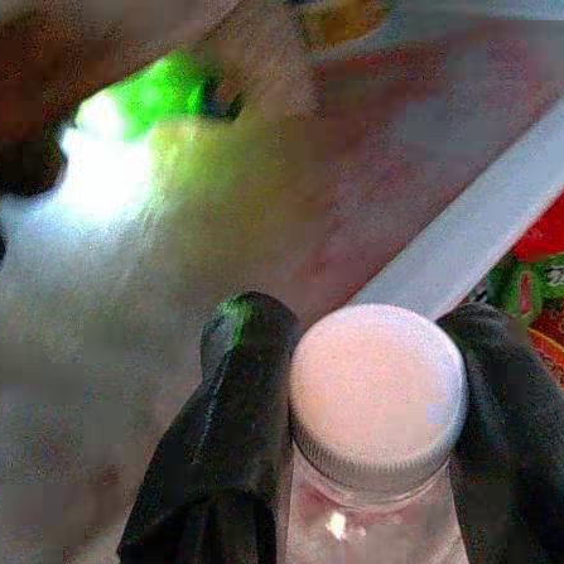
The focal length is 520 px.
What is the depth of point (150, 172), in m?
0.34
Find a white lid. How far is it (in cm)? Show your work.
Position in the image: (377, 385)
Edge pixels: (378, 305), (378, 490)
Apparent span = 490 - 305 = 185 px
Physical span ≈ 2.8 cm
Depth = focal length · physical span / apparent span = 520 · 2.8 / 185 = 7.9 cm
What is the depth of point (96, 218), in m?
0.31
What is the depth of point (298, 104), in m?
0.34
